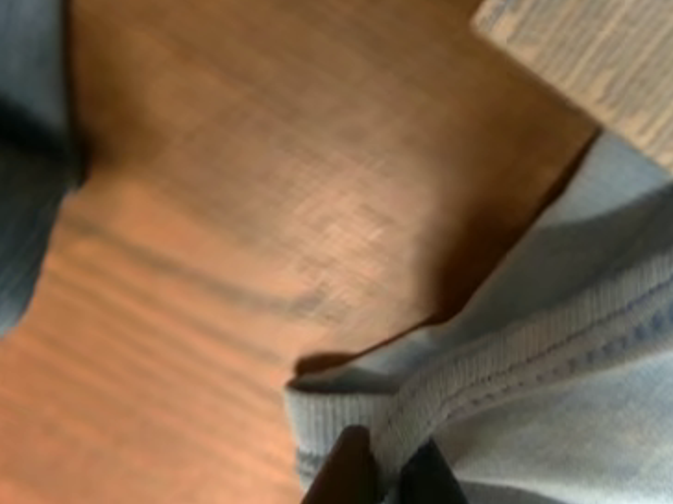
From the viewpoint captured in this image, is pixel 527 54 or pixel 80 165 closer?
pixel 527 54

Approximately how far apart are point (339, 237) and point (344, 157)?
15 millimetres

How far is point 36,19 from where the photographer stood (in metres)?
0.100

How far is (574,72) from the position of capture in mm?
84

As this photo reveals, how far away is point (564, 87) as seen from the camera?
0.085m

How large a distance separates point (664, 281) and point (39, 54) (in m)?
0.109

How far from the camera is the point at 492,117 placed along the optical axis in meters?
0.091

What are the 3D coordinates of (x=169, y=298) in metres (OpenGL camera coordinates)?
(-0.034, -0.010, -0.128)

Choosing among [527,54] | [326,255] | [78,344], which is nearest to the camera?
[527,54]

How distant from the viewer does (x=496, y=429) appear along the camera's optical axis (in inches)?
4.48

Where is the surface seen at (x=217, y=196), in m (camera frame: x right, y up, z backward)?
(-0.022, 0.010, -0.113)

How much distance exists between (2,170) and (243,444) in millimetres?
81

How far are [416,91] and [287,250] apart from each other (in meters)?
0.039

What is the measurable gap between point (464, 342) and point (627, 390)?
3.0 cm

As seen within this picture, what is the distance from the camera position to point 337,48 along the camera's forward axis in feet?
0.305

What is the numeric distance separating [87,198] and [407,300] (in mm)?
65

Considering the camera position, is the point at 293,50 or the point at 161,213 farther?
the point at 161,213

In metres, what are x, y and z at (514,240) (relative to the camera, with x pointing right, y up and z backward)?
(0.030, 0.002, -0.100)

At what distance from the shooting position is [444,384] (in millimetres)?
111

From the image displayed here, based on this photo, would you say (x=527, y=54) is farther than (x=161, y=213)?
No

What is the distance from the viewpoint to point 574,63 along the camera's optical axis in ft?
0.273

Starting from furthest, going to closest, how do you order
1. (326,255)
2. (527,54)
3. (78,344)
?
1. (78,344)
2. (326,255)
3. (527,54)

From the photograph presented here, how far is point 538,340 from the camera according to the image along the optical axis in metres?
0.104
